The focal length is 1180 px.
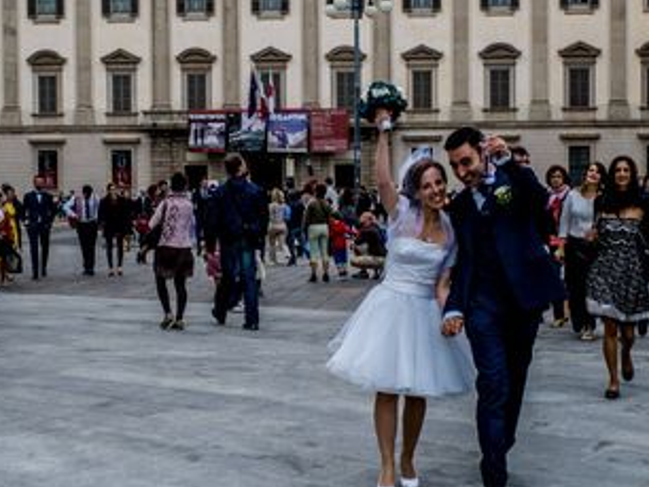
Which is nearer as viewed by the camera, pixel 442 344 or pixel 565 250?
pixel 442 344

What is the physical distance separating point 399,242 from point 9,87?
4611cm

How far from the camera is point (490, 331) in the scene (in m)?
5.39

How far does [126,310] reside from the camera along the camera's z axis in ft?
48.3

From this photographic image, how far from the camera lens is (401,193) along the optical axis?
5.59 m

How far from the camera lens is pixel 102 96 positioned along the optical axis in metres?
48.8

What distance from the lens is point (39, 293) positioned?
1754 cm

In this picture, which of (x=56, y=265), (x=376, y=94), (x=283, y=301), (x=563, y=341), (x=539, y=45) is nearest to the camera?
(x=376, y=94)

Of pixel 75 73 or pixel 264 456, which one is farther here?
pixel 75 73

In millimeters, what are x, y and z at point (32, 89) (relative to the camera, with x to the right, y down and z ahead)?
(-12079, -6382, 49184)

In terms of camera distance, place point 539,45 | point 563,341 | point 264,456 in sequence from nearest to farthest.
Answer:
1. point 264,456
2. point 563,341
3. point 539,45

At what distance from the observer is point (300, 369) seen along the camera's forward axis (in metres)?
9.54

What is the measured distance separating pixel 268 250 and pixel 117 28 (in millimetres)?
22765

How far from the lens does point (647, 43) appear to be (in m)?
46.1

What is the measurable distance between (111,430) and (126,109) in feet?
141

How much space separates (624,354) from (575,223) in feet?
8.91

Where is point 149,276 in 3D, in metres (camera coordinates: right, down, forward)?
(-3.10, 0.58, 21.03)

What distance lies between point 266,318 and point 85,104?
36.9 m

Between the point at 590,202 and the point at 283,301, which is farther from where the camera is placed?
the point at 283,301

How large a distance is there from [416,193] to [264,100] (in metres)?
26.4

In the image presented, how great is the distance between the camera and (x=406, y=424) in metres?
5.64

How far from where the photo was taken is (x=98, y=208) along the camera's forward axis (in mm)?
22560

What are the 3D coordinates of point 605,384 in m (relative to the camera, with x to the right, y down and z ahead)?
(2.09, 1.05, 8.72)
